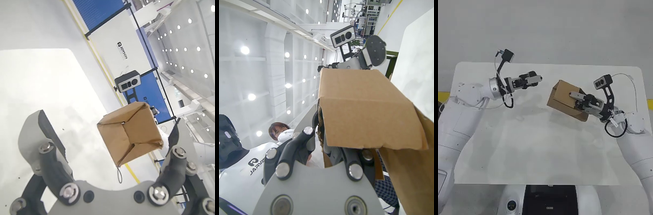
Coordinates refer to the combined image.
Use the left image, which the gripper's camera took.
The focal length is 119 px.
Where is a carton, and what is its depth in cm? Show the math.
Location: (129, 133)
Edge pixels: (105, 143), (155, 122)
Apparent size = √((155 − 105)² + (143 − 122)²) = 54 px
True size ≈ 8.5 cm
Depth = focal length × true size / apparent size = 119 × 8.5 / 54 = 18.7 cm
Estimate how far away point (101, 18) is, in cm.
251.0
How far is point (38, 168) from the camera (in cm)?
7.4
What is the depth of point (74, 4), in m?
2.47
